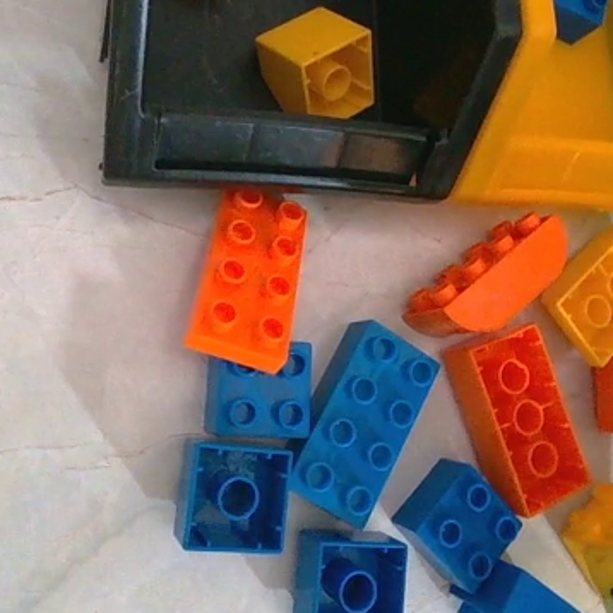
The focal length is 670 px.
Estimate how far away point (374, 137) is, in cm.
22.2
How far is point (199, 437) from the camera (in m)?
0.23
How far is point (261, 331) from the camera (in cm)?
20.6
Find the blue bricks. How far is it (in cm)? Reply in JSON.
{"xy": [365, 413], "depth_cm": 23.0}
